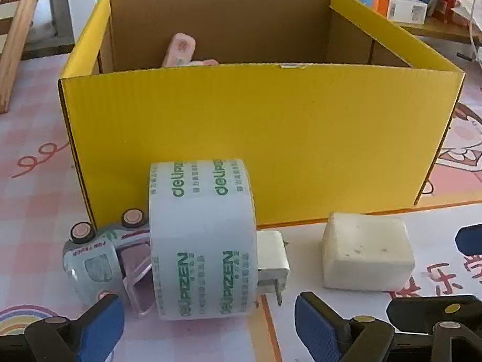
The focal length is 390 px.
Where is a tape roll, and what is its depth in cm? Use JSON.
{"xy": [202, 238], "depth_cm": 16.3}
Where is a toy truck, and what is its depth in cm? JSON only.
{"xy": [100, 259], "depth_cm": 19.5}
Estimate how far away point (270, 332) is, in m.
0.21
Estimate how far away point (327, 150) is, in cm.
22.3
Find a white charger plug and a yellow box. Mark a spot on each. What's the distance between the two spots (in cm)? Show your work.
White charger plug: at (271, 259), depth: about 21.3 cm
Yellow box: at (262, 138), depth: about 21.1 cm
Difference in the image plane: about 6.6 cm
Depth difference = 21.3 - 21.1 = 0.2 cm
Total distance = sqrt(difference in the image plane^2 + depth difference^2) = sqrt(6.6^2 + 0.2^2) = 6.6 cm
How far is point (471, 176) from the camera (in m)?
0.31
